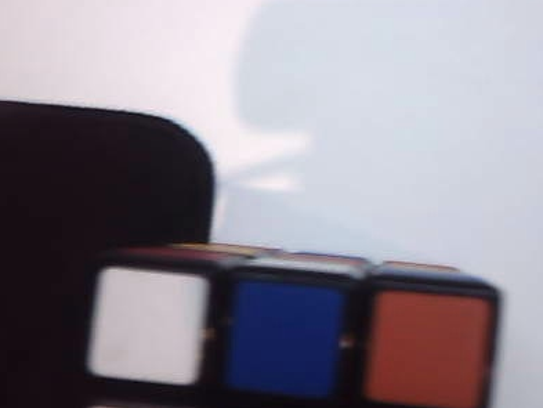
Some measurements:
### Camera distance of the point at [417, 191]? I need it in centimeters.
13.8 cm

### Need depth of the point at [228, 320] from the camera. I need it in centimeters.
8.6 cm

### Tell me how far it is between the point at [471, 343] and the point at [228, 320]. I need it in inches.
1.3 in

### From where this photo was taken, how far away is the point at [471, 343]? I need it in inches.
3.2 in

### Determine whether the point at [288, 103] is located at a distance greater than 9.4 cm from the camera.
yes

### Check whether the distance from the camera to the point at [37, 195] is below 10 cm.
no

